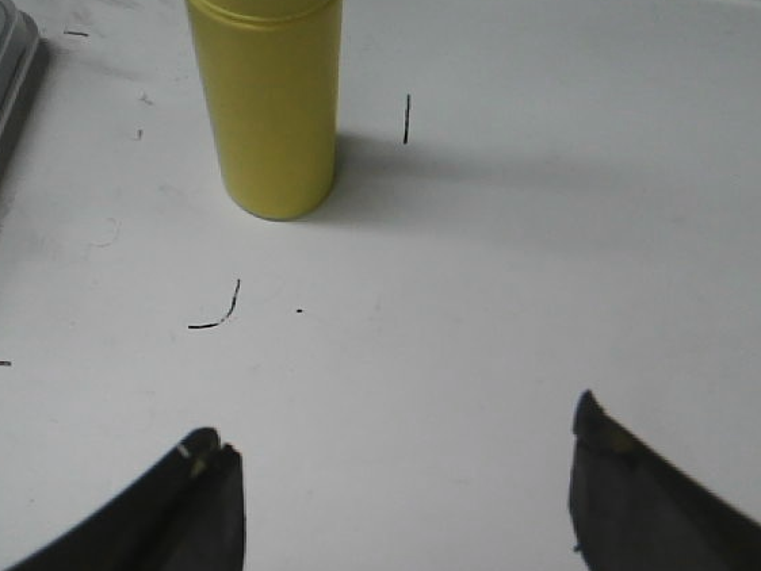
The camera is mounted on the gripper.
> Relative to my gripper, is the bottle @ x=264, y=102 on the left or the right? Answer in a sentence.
The bottle @ x=264, y=102 is positioned to the gripper's left.
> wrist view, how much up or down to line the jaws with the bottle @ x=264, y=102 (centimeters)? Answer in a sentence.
In the gripper's frame, the bottle @ x=264, y=102 sits relative to its pointing line, up or down, at 4.5 cm up.
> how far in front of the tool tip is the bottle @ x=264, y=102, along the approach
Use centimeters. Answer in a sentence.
The gripper's remaining advance to be level with the bottle @ x=264, y=102 is 19.9 cm.
